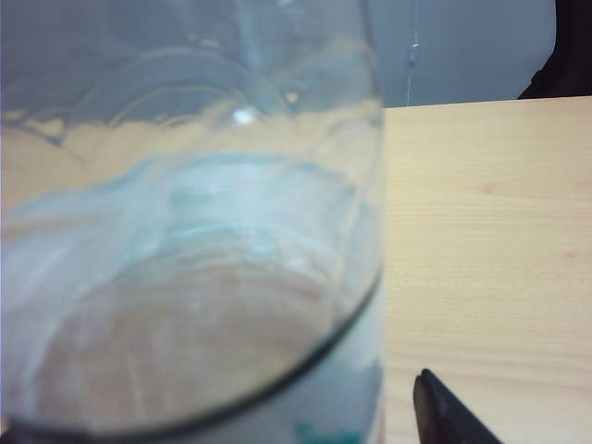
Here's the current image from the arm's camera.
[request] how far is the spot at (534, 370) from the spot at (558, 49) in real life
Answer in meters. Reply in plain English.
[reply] Somewhere around 1.258 m.
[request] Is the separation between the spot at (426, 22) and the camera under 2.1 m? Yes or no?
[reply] Yes
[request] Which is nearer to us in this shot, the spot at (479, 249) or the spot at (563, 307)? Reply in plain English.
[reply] Pretty sure it's the spot at (563, 307).
